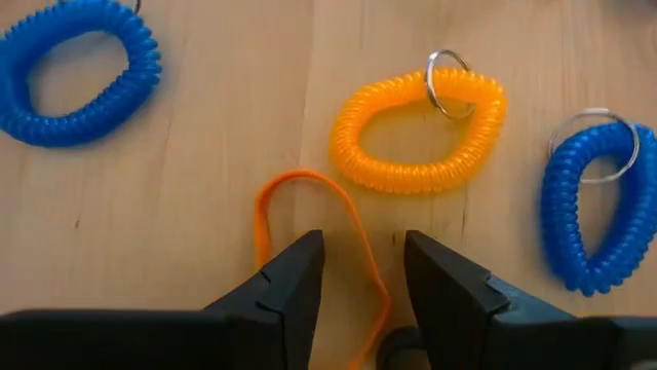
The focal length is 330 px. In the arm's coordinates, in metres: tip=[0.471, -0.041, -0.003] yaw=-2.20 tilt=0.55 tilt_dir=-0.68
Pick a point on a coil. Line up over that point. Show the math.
Coil: at (72, 19)
Going straight down, the gripper lands at: (362, 246)
Gap right in the image ≈ -0.100 m
Gap up in the image ≈ 0.077 m
Image right, in the arm's axes = (cos(yaw), sin(yaw)) = (cos(-2.20), sin(-2.20)) = (-0.589, -0.808)
Image up, in the arm's axes = (-sin(yaw), cos(yaw)) = (0.808, -0.589)
Move = gap right · image right + gap up · image up = -0.100 · (-0.589, -0.808) + 0.077 · (0.808, -0.589) = (0.121, 0.035) m
New position = tip + move = (0.471, -0.041) + (0.121, 0.035) = (0.592, -0.006) m
Distance to move = √(0.121² + 0.035²) = 0.126 m
Lined up already (within 0.02 m)? 0.126 ≥ 0.02, so no
